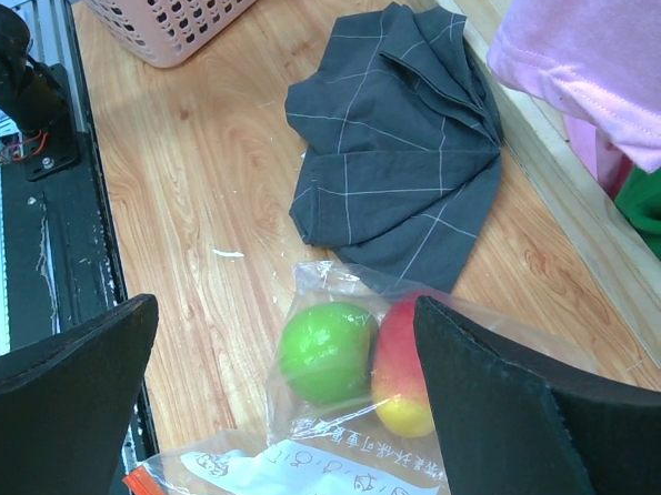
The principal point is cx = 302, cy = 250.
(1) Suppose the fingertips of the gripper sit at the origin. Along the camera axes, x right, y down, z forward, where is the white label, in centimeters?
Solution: (0.5, 10.1, 7.4)
